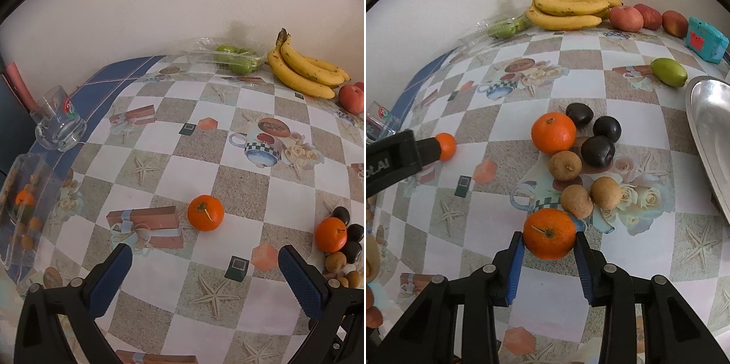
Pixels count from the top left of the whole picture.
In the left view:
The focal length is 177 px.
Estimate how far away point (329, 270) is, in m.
0.143
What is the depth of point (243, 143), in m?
0.232
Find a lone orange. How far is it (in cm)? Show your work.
Position in the image: (205, 216)
Endpoints: (186, 213), (224, 213)
Apparent size = 224 − 186 = 38 px
Real size ≈ 3.7 cm
Depth = focal length × real size / apparent size = 177 × 3.7 / 38 = 17.2 cm
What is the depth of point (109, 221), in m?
0.196
